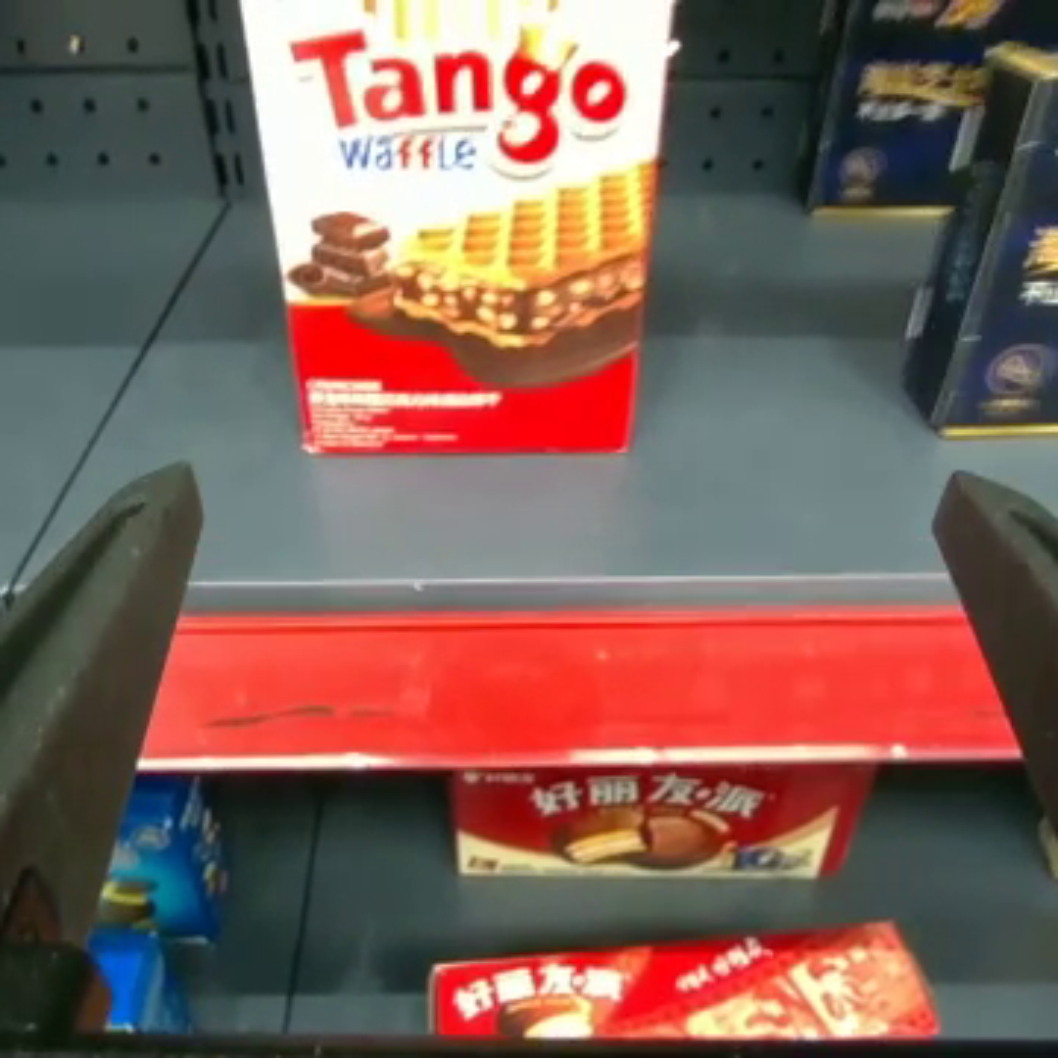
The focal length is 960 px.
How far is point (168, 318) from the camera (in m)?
0.36
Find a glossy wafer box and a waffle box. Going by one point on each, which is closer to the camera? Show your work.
Glossy wafer box: at (606, 821), depth: about 58.1 cm
Waffle box: at (456, 113), depth: about 22.6 cm
Compare the depths: 22.6 < 58.1
Answer: waffle box
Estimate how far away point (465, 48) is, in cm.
21.8
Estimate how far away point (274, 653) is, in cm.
23.6
